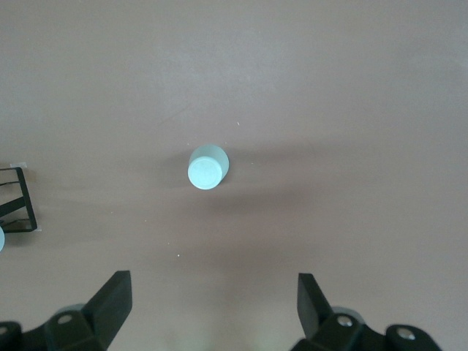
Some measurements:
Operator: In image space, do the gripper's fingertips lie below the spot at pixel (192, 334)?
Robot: No.
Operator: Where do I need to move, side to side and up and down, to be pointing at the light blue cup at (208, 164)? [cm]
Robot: 3 centimeters to the left and 4 centimeters up should do it.
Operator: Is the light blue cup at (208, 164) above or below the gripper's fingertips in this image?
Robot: In the image, the light blue cup at (208, 164) is above the gripper's fingertips.
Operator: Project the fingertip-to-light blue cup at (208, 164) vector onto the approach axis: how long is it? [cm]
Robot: Looks like 30 centimeters.
